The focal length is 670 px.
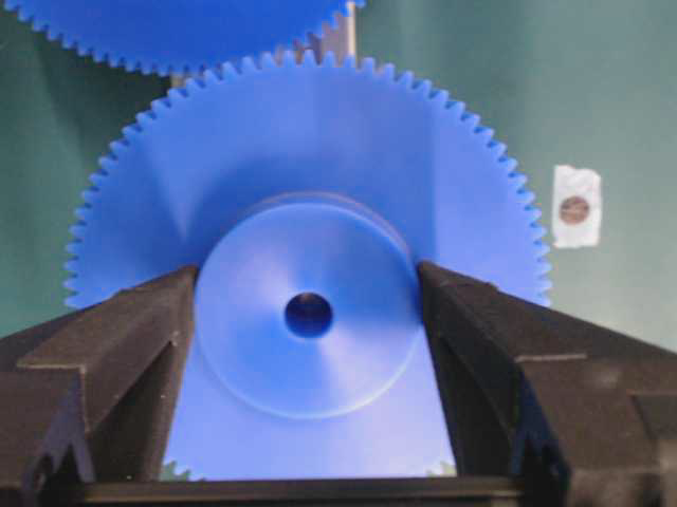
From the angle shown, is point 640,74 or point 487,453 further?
point 640,74

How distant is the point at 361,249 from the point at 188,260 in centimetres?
4.4

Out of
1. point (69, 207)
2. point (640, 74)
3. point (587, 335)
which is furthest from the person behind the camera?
point (69, 207)

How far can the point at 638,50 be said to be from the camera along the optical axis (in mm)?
233

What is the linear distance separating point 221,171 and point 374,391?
0.214 feet

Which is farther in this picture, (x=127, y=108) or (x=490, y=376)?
(x=127, y=108)

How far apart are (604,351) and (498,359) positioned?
0.01 meters

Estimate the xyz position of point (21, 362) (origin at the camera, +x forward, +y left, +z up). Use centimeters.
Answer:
(9.8, 4.5, -1.7)

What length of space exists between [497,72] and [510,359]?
0.16 metres

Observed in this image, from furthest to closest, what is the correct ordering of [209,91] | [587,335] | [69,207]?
1. [69,207]
2. [209,91]
3. [587,335]

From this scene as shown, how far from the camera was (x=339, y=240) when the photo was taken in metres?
0.15

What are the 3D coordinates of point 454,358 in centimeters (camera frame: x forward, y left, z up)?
(14.0, -2.7, -2.3)

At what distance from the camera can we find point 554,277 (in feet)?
0.86

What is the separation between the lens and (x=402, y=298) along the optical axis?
0.16 metres

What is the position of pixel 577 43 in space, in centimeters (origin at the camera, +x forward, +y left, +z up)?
(23.2, -8.7, 7.1)

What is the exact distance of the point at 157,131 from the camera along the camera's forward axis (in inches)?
6.19

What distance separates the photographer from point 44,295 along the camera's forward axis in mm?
272

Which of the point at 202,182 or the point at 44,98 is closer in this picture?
the point at 202,182

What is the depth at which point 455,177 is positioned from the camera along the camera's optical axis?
162 mm

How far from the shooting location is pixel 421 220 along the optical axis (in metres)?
0.17

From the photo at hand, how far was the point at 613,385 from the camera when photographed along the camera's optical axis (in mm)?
90

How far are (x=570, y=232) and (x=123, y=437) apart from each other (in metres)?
0.19

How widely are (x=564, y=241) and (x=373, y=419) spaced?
0.406 feet
